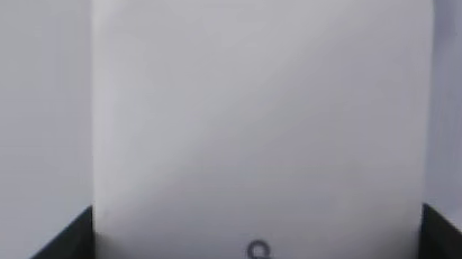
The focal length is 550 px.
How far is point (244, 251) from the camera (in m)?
0.100
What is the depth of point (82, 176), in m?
0.142
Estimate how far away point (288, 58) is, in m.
0.094
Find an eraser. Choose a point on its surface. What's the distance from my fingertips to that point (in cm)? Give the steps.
Where the fingertips would meet: at (254, 237), depth: about 12.1 cm
Eraser: at (257, 154), depth: about 9.6 cm
Forward = object depth - fingertip depth = 9.6 - 12.1 = -2.5 cm
Right of the fingertips: about 0.1 cm
Down from the fingertips: about -2.0 cm
Straight-line distance = sqrt(forward^2 + right^2 + down^2) = sqrt((-2.5)^2 + 0.1^2 + (-2.0)^2) = 3.2 cm
